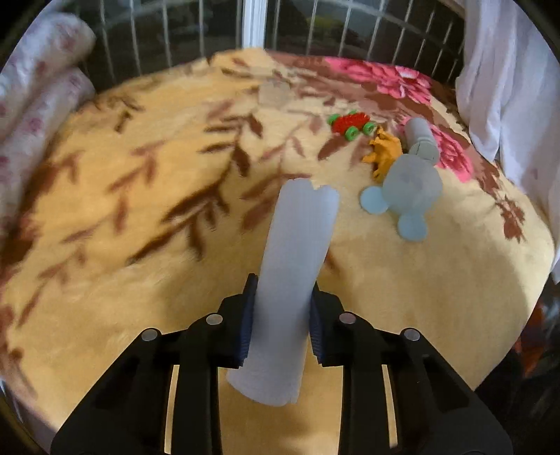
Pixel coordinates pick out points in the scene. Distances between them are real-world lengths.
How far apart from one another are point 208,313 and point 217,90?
34.3cm

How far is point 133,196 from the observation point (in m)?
0.176

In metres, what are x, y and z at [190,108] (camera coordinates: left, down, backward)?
(0.134, -0.176, -0.263)

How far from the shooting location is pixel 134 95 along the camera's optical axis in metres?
0.291

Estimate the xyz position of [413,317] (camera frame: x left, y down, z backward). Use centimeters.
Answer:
(-9.3, 6.3, -12.1)

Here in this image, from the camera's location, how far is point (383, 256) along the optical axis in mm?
157

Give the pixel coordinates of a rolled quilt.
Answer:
(39, 84)

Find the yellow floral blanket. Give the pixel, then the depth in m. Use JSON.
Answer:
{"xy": [139, 217], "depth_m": 0.166}

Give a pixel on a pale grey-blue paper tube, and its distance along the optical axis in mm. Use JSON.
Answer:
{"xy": [298, 241], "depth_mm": 102}

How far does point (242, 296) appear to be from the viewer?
0.094 meters

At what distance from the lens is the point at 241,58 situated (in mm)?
371

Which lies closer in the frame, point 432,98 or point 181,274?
point 181,274

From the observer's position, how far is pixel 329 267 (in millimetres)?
146

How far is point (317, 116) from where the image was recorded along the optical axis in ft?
0.911

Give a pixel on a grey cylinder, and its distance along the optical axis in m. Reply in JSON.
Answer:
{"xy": [422, 139], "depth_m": 0.226}

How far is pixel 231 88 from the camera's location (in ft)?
1.010

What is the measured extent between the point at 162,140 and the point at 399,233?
27.6 cm

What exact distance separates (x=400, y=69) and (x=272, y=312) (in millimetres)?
739

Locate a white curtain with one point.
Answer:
[507,87]

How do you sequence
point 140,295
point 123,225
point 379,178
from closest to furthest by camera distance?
point 140,295, point 123,225, point 379,178

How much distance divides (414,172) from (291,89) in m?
0.273

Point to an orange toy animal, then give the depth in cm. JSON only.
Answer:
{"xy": [383, 154], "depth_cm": 22.2}

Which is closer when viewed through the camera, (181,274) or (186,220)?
(181,274)
